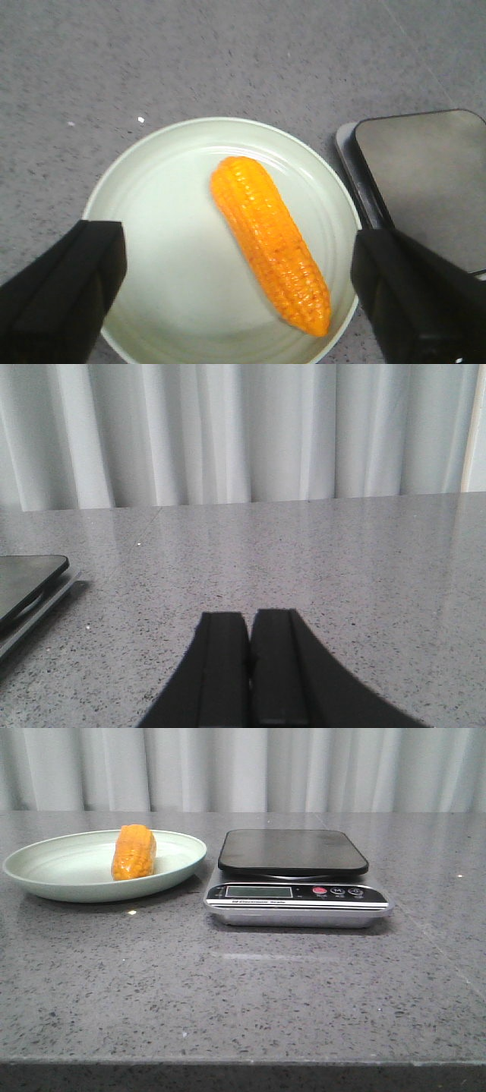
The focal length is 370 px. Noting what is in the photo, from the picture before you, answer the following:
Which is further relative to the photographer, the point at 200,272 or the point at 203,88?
the point at 203,88

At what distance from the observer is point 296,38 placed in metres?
0.413

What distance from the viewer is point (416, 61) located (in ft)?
1.376

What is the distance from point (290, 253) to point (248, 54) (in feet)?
0.746

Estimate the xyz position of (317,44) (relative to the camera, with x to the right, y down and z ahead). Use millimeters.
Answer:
(81, -133, 411)

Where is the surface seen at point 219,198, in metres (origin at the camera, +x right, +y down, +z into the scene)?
(-0.017, 0.024, 0.268)

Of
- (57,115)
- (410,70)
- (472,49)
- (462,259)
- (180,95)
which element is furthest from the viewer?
(472,49)

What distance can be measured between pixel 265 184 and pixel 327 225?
2.72 inches

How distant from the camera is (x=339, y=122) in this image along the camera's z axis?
36.1cm

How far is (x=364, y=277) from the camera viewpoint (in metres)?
0.096

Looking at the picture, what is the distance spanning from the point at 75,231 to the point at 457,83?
430 mm

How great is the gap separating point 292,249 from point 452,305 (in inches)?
6.94

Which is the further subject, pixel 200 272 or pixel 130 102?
pixel 130 102

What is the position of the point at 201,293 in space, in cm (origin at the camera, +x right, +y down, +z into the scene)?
(-2.9, 8.9, 26.0)

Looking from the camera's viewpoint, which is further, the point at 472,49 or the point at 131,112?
the point at 472,49

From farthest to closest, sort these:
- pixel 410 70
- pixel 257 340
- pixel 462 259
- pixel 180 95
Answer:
pixel 410 70
pixel 180 95
pixel 462 259
pixel 257 340

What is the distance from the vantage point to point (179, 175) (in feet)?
0.978

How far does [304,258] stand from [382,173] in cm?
10.7

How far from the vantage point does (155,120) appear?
329 millimetres

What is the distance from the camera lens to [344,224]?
0.297m

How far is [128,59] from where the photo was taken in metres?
0.361

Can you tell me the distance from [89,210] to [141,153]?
5.8cm

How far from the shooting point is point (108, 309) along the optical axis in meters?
0.093
